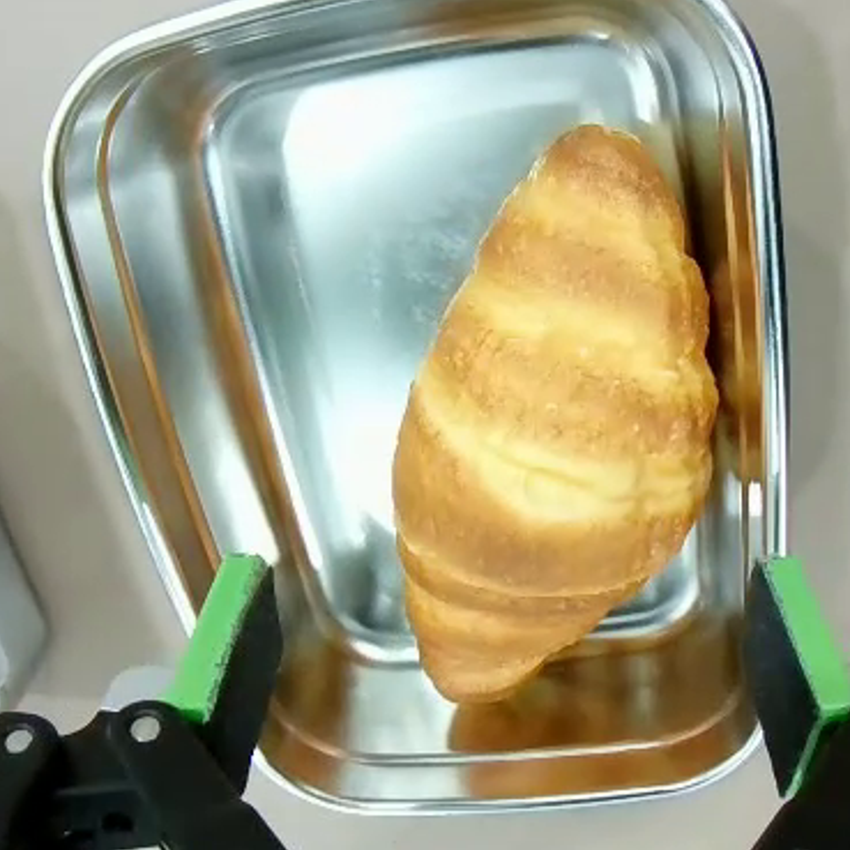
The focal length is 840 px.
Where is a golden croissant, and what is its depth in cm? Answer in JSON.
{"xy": [560, 401], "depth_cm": 15.4}
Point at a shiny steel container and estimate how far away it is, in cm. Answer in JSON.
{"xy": [164, 325], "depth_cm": 16.5}
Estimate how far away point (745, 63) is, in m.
0.121
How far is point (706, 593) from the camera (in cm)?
21.0
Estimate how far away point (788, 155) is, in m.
0.180
